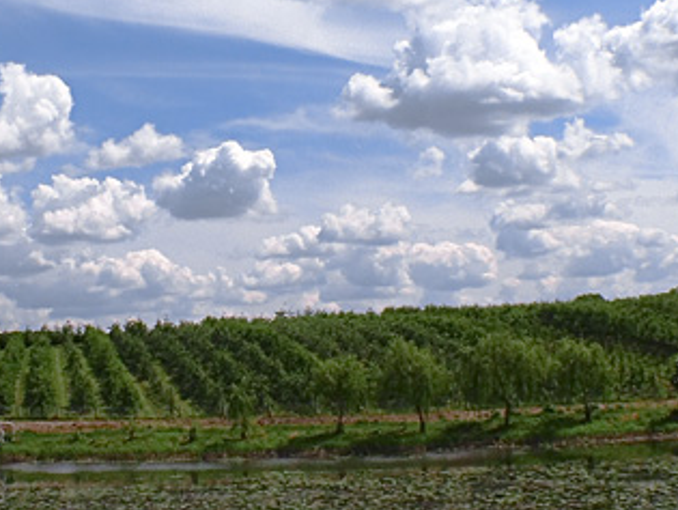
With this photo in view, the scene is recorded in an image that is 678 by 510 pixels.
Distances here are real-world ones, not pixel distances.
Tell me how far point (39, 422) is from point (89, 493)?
19.8 meters

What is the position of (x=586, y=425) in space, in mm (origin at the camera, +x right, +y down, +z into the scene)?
(11451, 8029, 49398)

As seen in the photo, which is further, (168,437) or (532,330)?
(532,330)

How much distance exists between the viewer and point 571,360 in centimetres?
5198

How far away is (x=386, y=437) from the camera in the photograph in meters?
49.7

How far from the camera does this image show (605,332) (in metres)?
75.4

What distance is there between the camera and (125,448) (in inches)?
1962

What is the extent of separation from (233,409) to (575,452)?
1796cm

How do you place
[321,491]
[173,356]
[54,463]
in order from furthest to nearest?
[173,356] → [54,463] → [321,491]

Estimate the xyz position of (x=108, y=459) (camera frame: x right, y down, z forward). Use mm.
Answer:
(-11496, 10236, 49106)

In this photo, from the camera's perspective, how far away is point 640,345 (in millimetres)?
72480

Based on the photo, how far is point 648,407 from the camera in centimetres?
5306

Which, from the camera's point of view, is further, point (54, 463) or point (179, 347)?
point (179, 347)

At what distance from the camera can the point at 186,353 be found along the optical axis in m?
75.7

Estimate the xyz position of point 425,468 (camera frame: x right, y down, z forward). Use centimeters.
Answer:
(346, 892, 4292)

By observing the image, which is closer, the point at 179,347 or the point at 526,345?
the point at 526,345

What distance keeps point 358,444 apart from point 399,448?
1.94m

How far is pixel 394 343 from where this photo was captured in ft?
180

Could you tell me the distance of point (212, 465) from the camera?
4718 cm

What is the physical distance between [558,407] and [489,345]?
5.66 m

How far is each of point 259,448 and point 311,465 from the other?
3.99m

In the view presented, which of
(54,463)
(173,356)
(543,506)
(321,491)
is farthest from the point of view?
(173,356)

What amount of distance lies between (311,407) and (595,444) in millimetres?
18903
